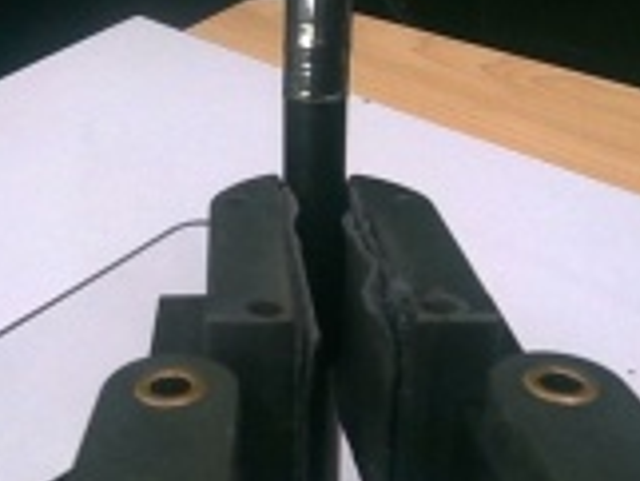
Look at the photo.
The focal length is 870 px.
Q: distance camera the surface at x=236, y=89
[A] 438 millimetres
[B] 720 millimetres
A: [A] 438 millimetres
Q: From the camera, how far is the surface at x=594, y=351?
[A] 161 millimetres
[B] 267 millimetres
A: [B] 267 millimetres
Q: Now determine: the surface at x=451, y=93 or the surface at x=272, y=21, which is farther from the camera?
[A] the surface at x=451, y=93
[B] the surface at x=272, y=21
A: [B] the surface at x=272, y=21
Q: How much distance lies between the surface at x=9, y=121 and the surface at x=594, y=351, point to point?
[A] 608 millimetres
[B] 320 millimetres
A: [B] 320 millimetres
Q: I'd like the distance from the camera to the surface at x=276, y=117.
[A] 411 millimetres
[B] 228 millimetres
A: [A] 411 millimetres
